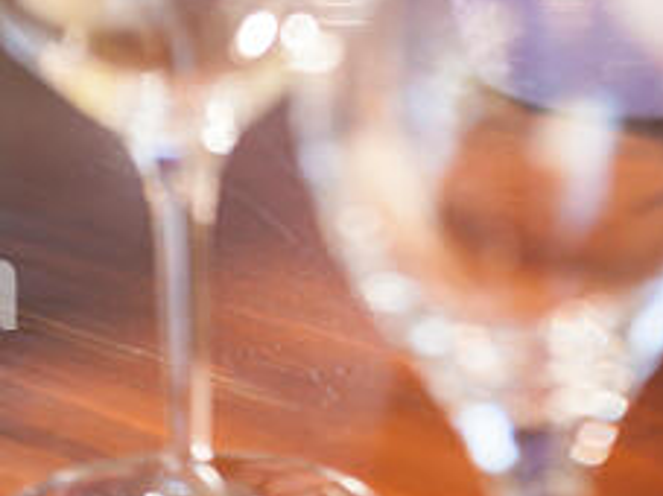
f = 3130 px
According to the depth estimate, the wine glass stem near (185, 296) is seventy-one centimetres from the camera.
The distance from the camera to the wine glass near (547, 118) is sixty centimetres.
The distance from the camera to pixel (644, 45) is fifty-eight centimetres.
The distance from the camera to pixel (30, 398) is seventy-four centimetres.
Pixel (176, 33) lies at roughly sixty-three centimetres from the camera.
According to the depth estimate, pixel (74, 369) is seventy-six centimetres from the camera.
